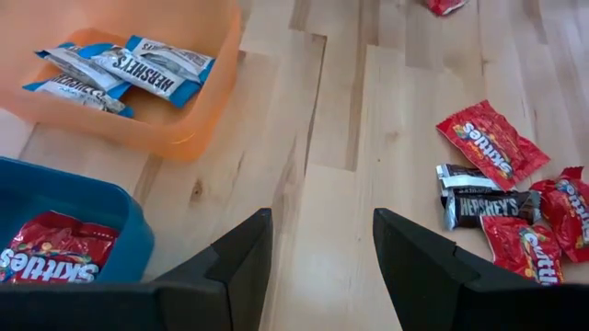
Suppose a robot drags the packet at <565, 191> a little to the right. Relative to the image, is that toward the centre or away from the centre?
away from the centre
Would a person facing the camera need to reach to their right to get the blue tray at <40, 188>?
yes
